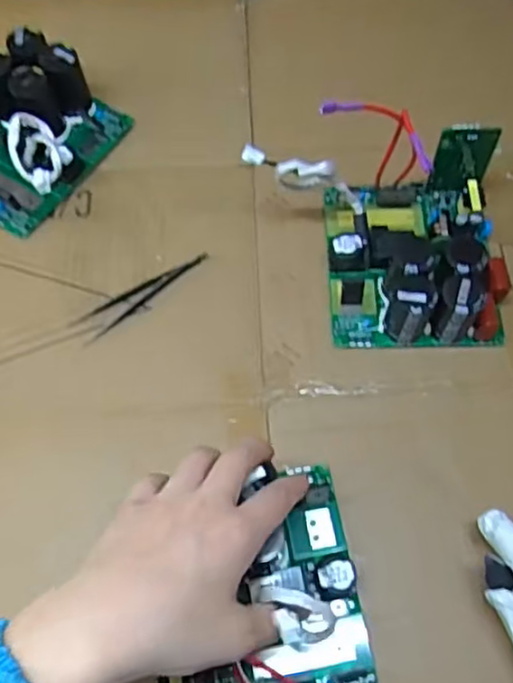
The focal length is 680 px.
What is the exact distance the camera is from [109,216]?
0.533 metres

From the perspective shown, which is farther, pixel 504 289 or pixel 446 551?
pixel 504 289

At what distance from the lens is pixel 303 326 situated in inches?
18.93

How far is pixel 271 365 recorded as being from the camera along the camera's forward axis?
1.537 feet

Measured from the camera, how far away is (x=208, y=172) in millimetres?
552

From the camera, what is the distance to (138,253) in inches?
20.32

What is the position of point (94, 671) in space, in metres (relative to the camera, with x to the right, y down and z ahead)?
(-0.062, 0.126, 0.258)

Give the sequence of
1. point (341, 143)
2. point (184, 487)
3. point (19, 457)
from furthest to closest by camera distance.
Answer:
point (341, 143)
point (19, 457)
point (184, 487)

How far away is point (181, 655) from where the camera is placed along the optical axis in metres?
0.274

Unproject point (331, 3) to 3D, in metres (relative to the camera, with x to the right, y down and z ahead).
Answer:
(0.068, -0.310, 0.624)

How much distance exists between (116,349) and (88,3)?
329 mm

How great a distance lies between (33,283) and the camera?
0.501m

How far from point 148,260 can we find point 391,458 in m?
0.231

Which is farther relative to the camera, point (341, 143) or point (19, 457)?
point (341, 143)

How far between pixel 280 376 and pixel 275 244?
0.365ft

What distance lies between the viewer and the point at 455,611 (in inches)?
15.79

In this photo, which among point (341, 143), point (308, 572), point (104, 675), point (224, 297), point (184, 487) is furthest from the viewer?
point (341, 143)

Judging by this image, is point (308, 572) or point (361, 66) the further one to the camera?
point (361, 66)

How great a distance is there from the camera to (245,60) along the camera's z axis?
1.960 feet

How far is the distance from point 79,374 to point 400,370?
0.720 ft

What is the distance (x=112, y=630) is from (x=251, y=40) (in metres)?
0.514

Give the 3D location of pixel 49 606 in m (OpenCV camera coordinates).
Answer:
(-0.083, 0.107, 0.273)

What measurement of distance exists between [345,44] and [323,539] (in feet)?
1.444
